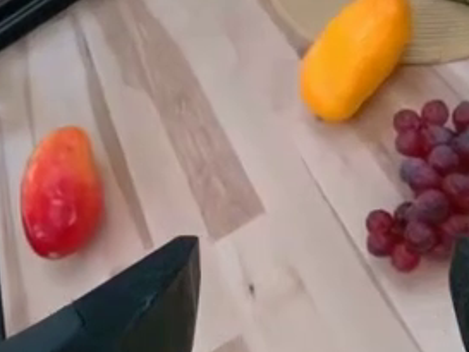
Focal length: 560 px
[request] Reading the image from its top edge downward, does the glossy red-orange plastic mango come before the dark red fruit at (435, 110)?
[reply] No.
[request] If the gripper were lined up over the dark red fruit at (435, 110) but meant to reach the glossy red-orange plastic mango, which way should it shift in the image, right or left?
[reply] Left.
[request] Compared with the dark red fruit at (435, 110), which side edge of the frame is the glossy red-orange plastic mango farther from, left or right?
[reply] Right.
